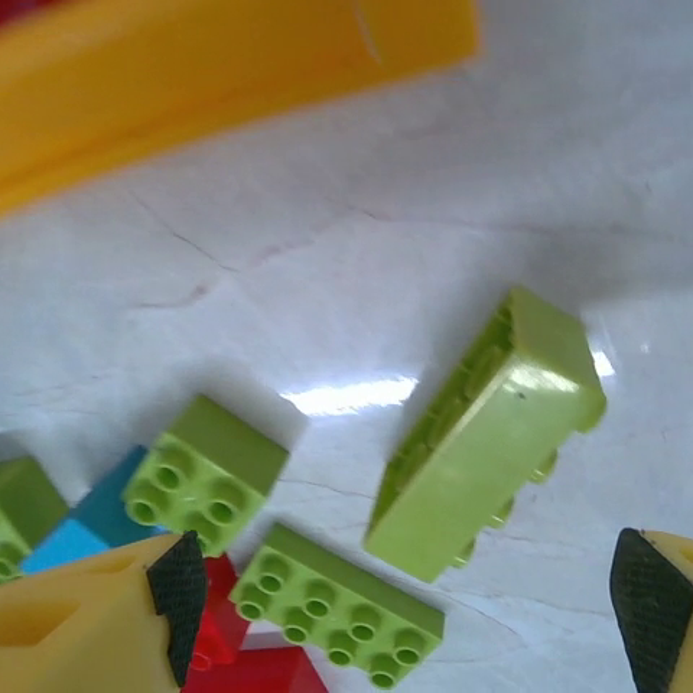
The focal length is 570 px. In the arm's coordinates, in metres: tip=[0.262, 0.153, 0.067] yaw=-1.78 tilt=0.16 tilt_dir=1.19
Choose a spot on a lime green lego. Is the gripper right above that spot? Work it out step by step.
Lime green lego: pixel (524, 389)
Going straight down, the gripper lands at: (426, 464)
Offset right in the picture ≈ 0.018 m
Offset up in the picture ≈ 0.019 m
Picture right, in the arm's axes = (cos(yaw), sin(yaw)) = (cos(-1.78), sin(-1.78)) = (-0.208, -0.978)
Picture up, in the arm's axes = (-sin(yaw), cos(yaw)) = (0.978, -0.208)
Move = offset right · picture right + offset up · picture up = 0.018 · (-0.208, -0.978) + 0.019 · (0.978, -0.208) = (0.015, -0.022) m
Goal = tip + move = (0.262, 0.153) + (0.015, -0.022) = (0.277, 0.131) m
Length of the move = √(0.015² + (-0.022)²) = 0.027 m
Lined up (within 0.02 m)? 0.027 ≥ 0.02, so no
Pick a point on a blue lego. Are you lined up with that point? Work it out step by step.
Blue lego: pixel (97, 526)
Going straight down, the gripper lands at: (426, 464)
Offset right in the picture ≈ -0.087 m
Offset up in the picture ≈ -0.032 m
Picture right, in the arm's axes = (cos(yaw), sin(yaw)) = (cos(-1.78), sin(-1.78)) = (-0.208, -0.978)
Picture up, in the arm's axes = (-sin(yaw), cos(yaw)) = (0.978, -0.208)
Move = offset right · picture right + offset up · picture up = -0.087 · (-0.208, -0.978) + (-0.032) · (0.978, -0.208) = (-0.013, 0.092) m
Goal = tip + move = (0.262, 0.153) + (-0.013, 0.092) = (0.249, 0.245) m
Length of the move = √((-0.013)² + 0.092²) = 0.093 m
Lined up (within 0.02 m)? 0.093 ≥ 0.02, so no
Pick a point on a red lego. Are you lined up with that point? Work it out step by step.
Red lego: pixel (223, 631)
Going straight down, the gripper lands at: (426, 464)
Offset right in the picture ≈ -0.067 m
Offset up in the picture ≈ -0.085 m
Picture right, in the arm's axes = (cos(yaw), sin(yaw)) = (cos(-1.78), sin(-1.78)) = (-0.208, -0.978)
Picture up, in the arm's axes = (-sin(yaw), cos(yaw)) = (0.978, -0.208)
Move = offset right · picture right + offset up · picture up = -0.067 · (-0.208, -0.978) + (-0.085) · (0.978, -0.208) = (-0.069, 0.083) m
Goal = tip + move = (0.262, 0.153) + (-0.069, 0.083) = (0.193, 0.236) m
Length of the move = √((-0.069)² + 0.083²) = 0.108 m
Lined up (within 0.02 m)? 0.108 ≥ 0.02, so no
